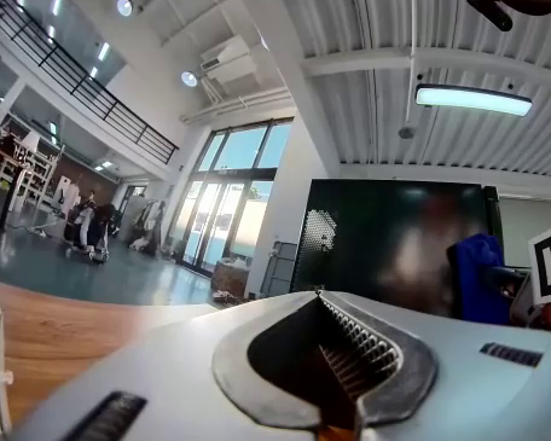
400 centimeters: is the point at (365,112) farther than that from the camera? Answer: No.
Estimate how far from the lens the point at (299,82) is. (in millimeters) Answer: ~1513 millimeters.
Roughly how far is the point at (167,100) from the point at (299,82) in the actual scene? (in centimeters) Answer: ~601.0 centimeters.
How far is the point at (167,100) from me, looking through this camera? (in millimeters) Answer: ~5222 millimeters.
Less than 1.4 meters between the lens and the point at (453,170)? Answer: No.
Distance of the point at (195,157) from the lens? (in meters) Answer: ~6.018 meters.
